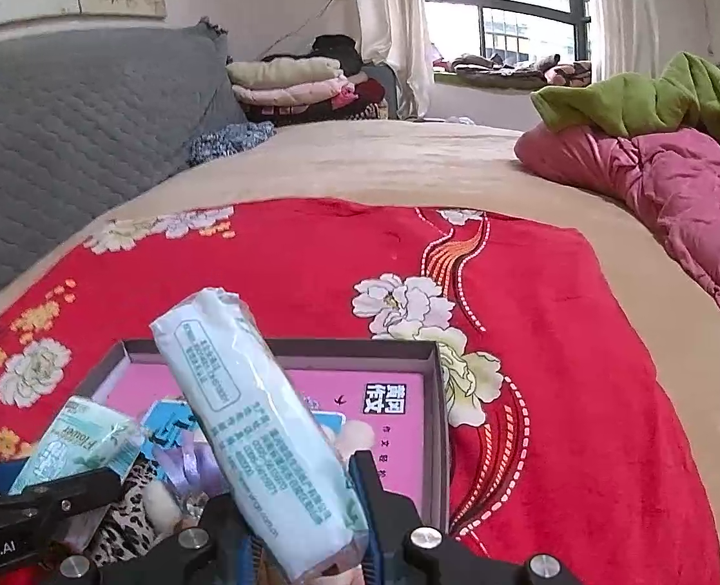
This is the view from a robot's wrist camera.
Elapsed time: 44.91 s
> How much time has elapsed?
44.91 s
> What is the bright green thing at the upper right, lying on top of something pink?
A folded blanket or cloth
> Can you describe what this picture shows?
A gripper holds a pale plastic-wrapped pack above an open box of small items, which sits on a red floral cloth spread over a bed, with folded bedding and a window behind.
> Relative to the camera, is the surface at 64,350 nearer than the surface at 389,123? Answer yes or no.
Yes
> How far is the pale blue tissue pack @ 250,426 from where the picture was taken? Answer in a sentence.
That's 88 millimetres.
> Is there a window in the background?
Yes, at the top right
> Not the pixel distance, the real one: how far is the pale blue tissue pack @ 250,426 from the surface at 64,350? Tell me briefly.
Somewhere around 412 millimetres.
